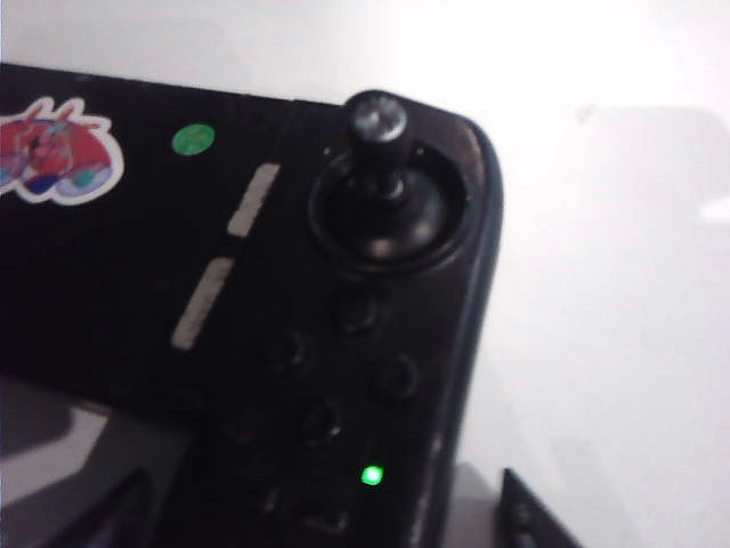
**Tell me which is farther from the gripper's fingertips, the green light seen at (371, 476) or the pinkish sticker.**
The pinkish sticker.

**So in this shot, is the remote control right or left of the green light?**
Left.

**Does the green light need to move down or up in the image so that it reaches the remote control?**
Up.

